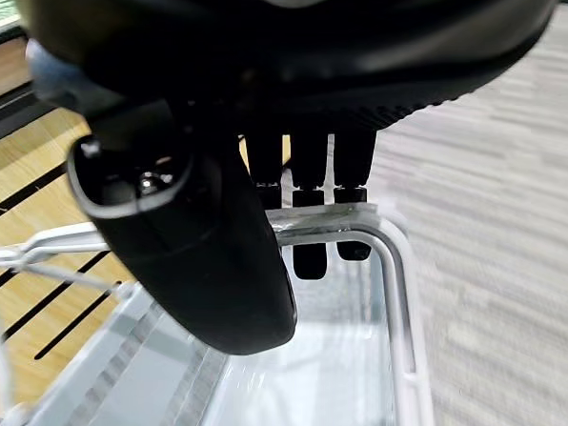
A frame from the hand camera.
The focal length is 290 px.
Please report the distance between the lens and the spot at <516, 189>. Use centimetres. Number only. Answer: 89
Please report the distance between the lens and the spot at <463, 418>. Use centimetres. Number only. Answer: 52
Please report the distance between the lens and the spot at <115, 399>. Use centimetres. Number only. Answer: 25
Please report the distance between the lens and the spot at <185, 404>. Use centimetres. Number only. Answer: 32
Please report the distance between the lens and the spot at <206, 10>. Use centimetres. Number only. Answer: 4
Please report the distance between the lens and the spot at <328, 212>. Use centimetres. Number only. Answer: 10
